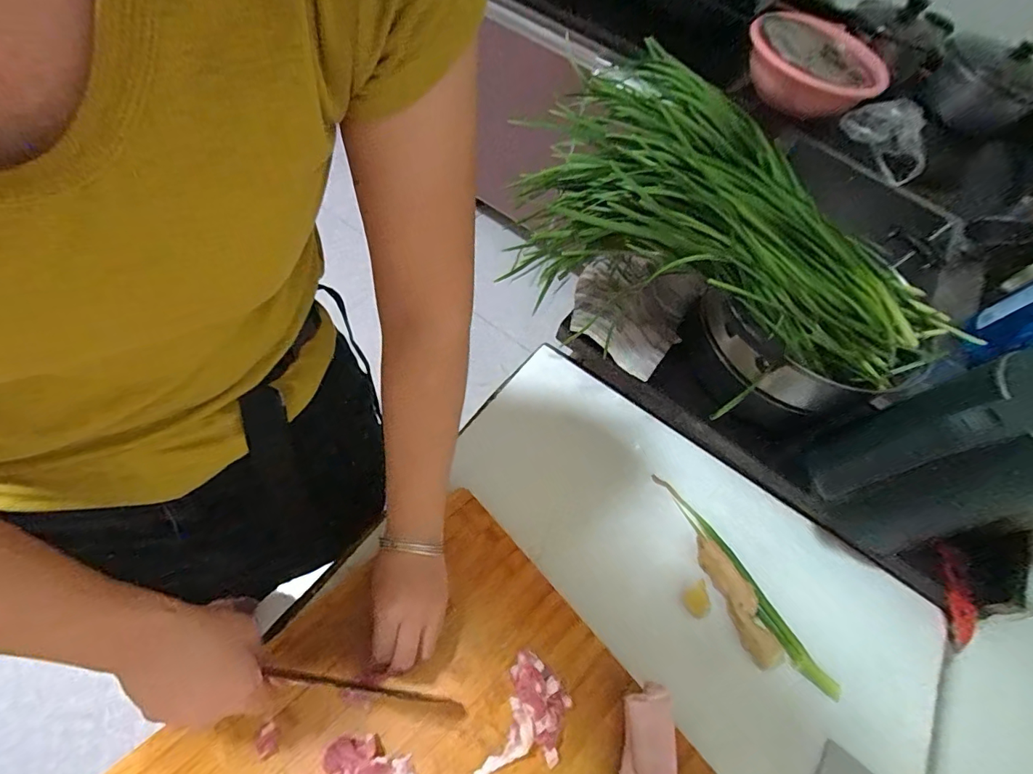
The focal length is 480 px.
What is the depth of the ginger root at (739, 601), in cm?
53.1
